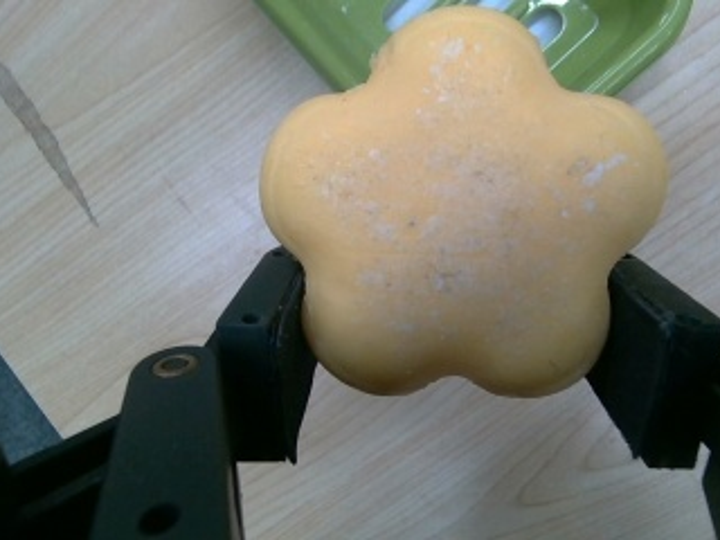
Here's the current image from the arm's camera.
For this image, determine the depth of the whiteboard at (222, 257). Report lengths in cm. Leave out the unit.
no whiteboard in this image
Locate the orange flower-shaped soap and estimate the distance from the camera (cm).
(464, 208), 6.8 centimeters
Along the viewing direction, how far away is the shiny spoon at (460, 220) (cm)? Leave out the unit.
shiny spoon not visible
